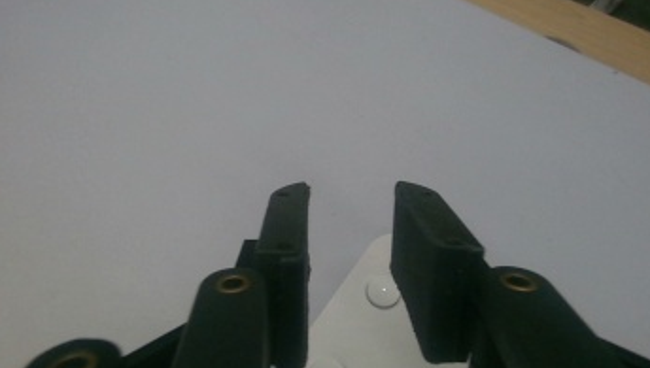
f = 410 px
Query: I'd like to know the distance between the point at (101, 187) and the point at (647, 267). Give it in cm.
Result: 30.5 centimetres
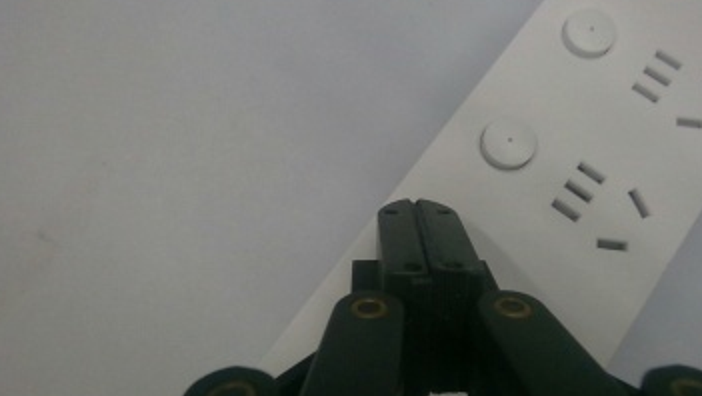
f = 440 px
Query: I'd like to know the distance between the point at (635, 149) and the point at (81, 293). Give it in cm.
Result: 16.9 centimetres
